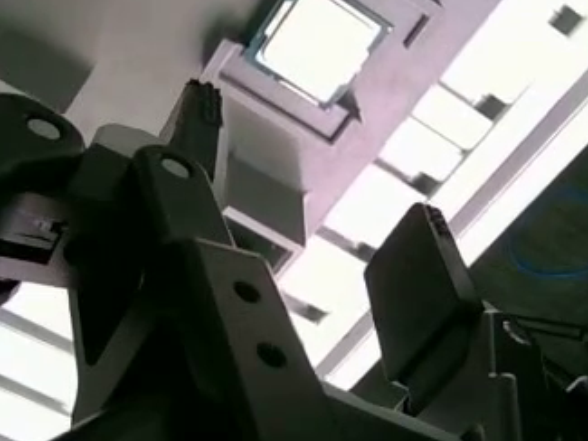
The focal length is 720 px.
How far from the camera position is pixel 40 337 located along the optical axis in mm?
334

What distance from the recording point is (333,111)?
10.22 inches

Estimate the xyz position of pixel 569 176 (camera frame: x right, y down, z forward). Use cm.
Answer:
(47.7, -7.7, 127.1)

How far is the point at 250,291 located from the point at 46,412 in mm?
308

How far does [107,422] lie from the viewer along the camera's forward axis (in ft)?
0.24

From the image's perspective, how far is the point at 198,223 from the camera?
0.10 metres

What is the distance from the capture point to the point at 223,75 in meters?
0.25

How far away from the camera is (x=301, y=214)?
272mm

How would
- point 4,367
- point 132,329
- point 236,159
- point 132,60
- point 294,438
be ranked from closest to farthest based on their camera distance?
point 294,438 < point 132,329 < point 132,60 < point 236,159 < point 4,367

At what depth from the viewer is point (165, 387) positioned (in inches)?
3.19

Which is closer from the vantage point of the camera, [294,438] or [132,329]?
[294,438]

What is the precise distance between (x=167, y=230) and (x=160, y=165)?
1.8 centimetres

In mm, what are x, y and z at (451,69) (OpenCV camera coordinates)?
(58, -56, 270)

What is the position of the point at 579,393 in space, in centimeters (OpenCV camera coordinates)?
(4.5, 2.7, 11.4)

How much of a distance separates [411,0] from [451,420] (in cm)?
16.7

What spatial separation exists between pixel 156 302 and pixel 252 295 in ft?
0.04

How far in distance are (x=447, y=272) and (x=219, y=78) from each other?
0.14 m

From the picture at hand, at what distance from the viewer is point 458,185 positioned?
29.6 centimetres

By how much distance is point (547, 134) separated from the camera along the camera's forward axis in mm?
285

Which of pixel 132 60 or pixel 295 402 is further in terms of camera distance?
pixel 132 60

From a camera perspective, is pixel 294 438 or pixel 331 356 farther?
pixel 331 356

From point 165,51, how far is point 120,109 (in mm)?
29

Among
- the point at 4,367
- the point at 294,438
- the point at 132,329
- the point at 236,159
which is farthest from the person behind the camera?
the point at 4,367
